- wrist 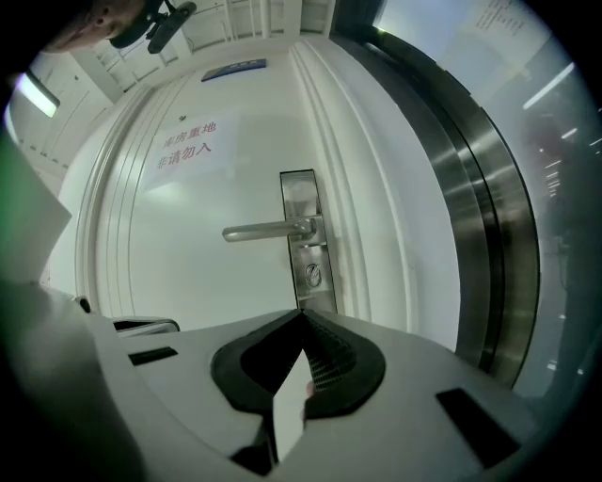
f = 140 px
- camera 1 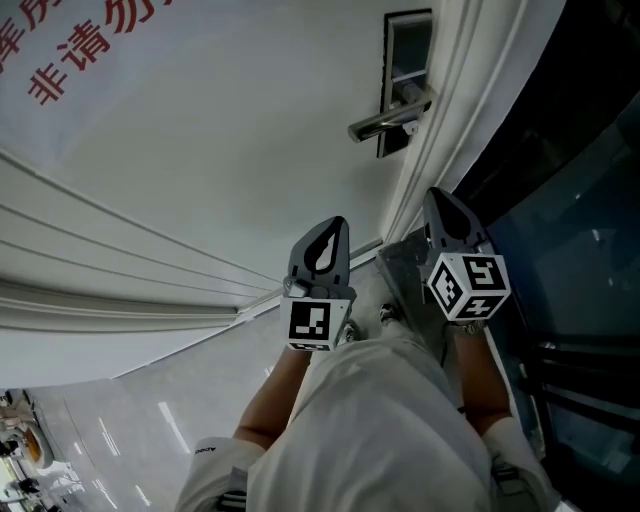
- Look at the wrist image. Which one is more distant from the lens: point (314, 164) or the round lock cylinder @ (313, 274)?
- point (314, 164)
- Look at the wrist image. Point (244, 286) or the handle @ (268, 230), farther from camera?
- point (244, 286)
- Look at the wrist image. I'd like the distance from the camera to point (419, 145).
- 27.2 cm
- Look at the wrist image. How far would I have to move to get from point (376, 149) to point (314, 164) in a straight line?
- 13.1 cm
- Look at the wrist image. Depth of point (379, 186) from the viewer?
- 22.7 cm
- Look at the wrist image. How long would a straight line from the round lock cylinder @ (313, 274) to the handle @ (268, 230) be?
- 11.1 cm
